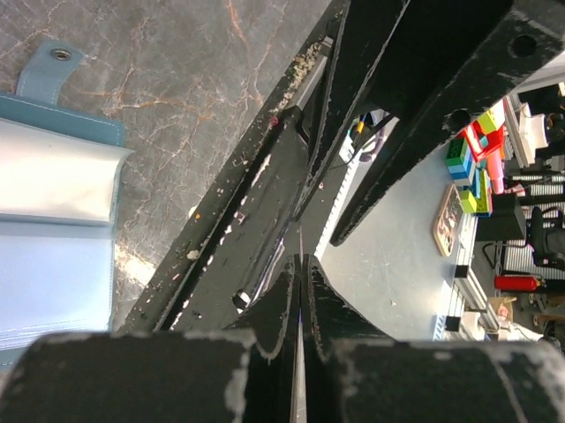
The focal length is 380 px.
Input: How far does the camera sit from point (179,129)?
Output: approximately 12.6 inches
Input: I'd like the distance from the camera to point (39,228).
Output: approximately 9.2 inches
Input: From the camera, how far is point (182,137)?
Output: approximately 12.7 inches
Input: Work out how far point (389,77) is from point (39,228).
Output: approximately 8.4 inches
